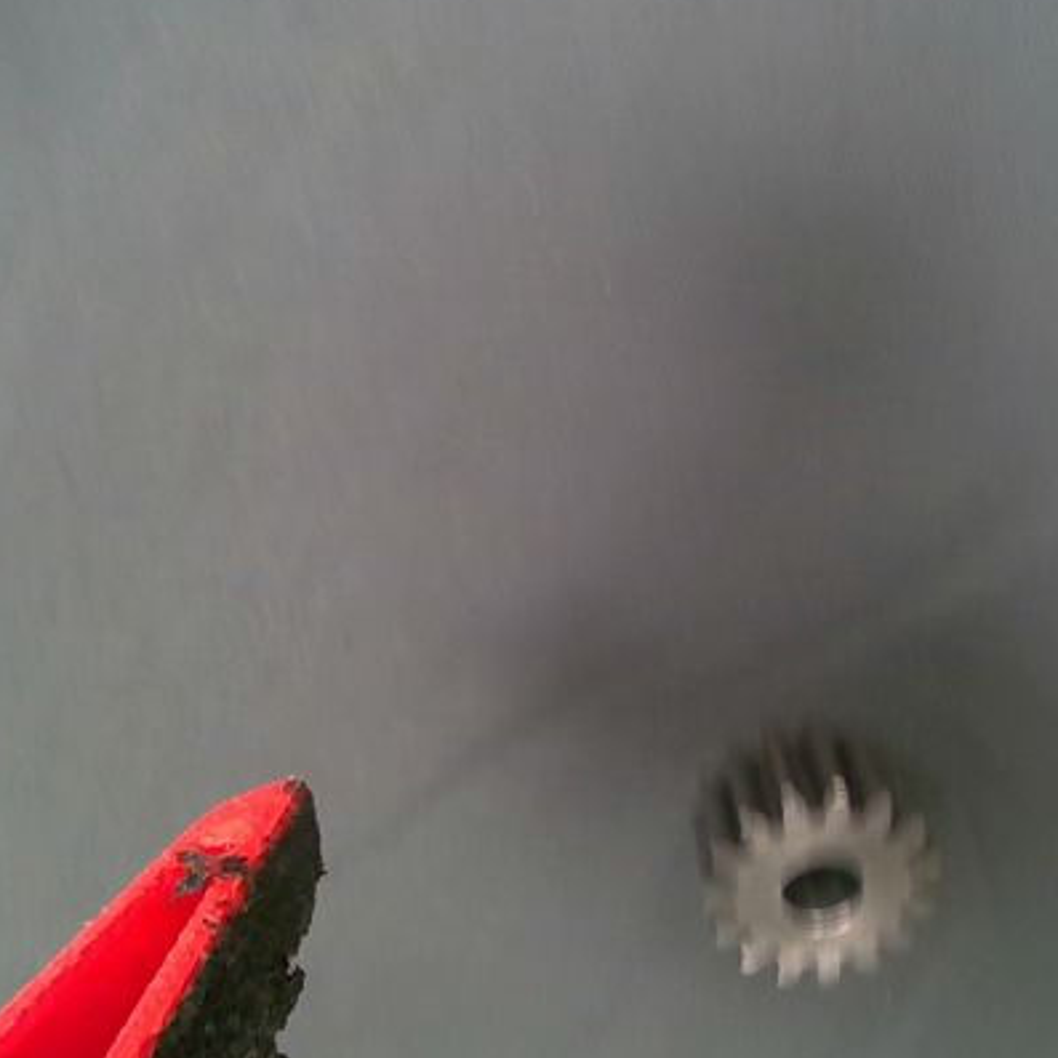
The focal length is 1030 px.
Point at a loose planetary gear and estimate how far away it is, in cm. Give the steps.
Position in the image: (816, 859)
Edge pixels: (769, 736), (854, 971)
Apparent size = sqrt((854 - 769)**2 + (971 - 736)**2) = 250 px
Real size ~ 4.5 cm
Depth = focal length * real size / apparent size = 1030 * 4.5 / 250 = 18.5 cm
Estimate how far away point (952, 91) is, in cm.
15.3
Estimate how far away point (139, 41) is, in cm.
14.7
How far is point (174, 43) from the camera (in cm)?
14.7
